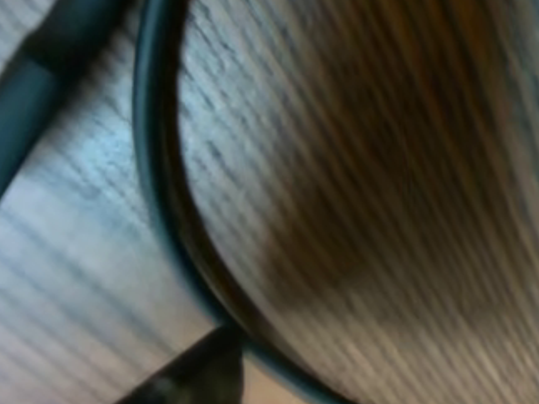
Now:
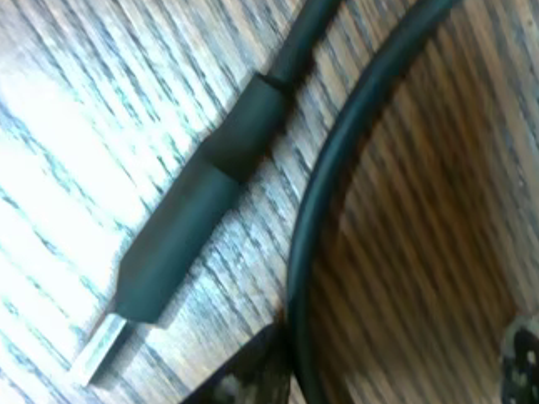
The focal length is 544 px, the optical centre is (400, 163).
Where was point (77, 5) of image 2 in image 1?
out of view
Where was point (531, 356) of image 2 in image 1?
on the gripper
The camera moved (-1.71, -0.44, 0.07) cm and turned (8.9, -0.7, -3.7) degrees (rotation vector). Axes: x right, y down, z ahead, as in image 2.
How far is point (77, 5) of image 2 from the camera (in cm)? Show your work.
Match in image 1: out of view, so can't triangulate
Depth by eye ≈ 7.8 cm
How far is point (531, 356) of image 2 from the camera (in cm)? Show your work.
Match in image 1: it moves with the camera, so can't triangulate
Depth by eye ≈ 8.1 cm
